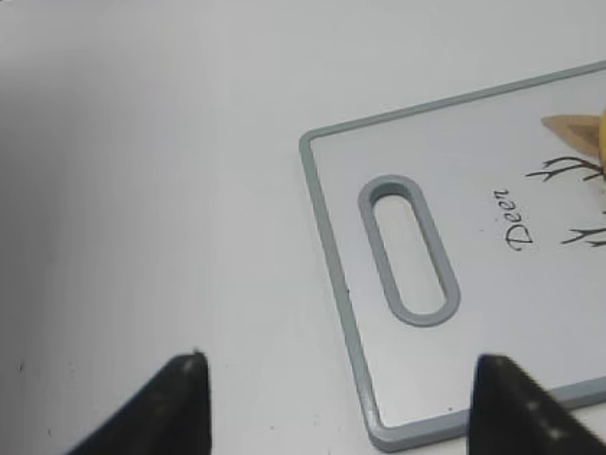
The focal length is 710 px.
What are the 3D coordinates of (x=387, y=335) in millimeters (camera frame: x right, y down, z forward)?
(45, 57, 372)

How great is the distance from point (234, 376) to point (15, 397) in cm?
11.7

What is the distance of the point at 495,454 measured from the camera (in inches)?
4.06

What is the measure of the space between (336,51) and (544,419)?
0.465 meters

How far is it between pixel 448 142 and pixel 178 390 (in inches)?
14.77

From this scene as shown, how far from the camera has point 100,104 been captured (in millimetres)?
527

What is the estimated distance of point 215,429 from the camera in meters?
0.357

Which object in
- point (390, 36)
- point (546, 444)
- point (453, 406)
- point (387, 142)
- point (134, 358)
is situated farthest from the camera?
point (390, 36)

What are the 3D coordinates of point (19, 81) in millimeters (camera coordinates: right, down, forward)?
(-218, -113, 557)

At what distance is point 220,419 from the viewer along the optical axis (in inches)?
14.17

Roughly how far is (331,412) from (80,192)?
0.757ft

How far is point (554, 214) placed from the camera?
40.4cm

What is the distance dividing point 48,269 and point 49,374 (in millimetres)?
73

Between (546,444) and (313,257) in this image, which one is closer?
(546,444)

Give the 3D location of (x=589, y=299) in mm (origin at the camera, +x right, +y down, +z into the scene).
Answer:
(150, 38, 367)

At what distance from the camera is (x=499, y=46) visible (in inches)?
19.90

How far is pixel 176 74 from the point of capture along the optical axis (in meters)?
0.540

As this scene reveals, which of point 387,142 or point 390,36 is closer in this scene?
point 387,142

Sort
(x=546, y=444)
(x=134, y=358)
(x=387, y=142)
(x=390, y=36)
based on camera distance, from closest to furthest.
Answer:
(x=546, y=444), (x=134, y=358), (x=387, y=142), (x=390, y=36)

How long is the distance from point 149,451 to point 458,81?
1.444 feet

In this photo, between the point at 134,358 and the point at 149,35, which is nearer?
the point at 134,358

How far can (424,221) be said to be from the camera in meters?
0.412

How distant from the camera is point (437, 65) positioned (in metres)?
0.503
